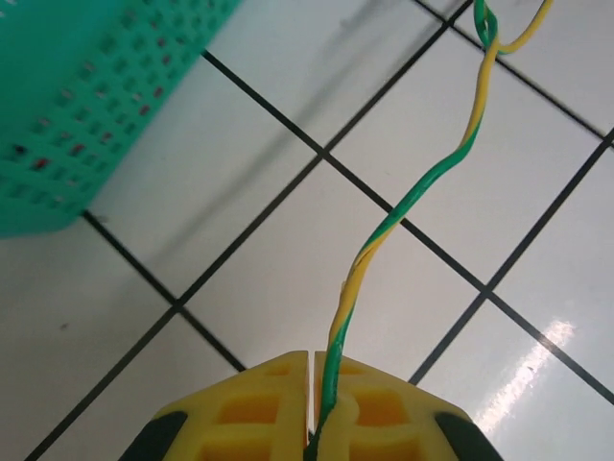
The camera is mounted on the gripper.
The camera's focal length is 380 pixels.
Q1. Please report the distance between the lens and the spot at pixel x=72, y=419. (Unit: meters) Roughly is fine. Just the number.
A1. 0.16

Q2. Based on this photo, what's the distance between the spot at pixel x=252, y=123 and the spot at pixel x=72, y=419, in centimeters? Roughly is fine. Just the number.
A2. 16

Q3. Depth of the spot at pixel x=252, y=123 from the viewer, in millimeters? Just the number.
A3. 190

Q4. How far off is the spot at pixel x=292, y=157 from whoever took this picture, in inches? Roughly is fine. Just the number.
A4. 7

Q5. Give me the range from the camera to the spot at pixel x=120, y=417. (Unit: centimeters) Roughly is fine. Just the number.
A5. 16

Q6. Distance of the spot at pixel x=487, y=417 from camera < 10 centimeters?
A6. no

